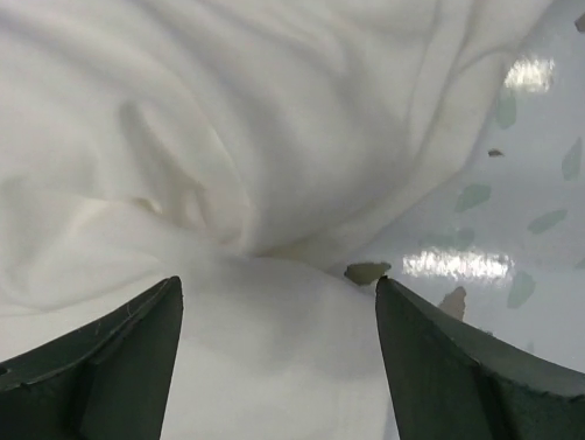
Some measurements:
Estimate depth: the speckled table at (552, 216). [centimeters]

18.1 cm

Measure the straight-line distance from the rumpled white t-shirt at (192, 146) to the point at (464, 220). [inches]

4.4 in

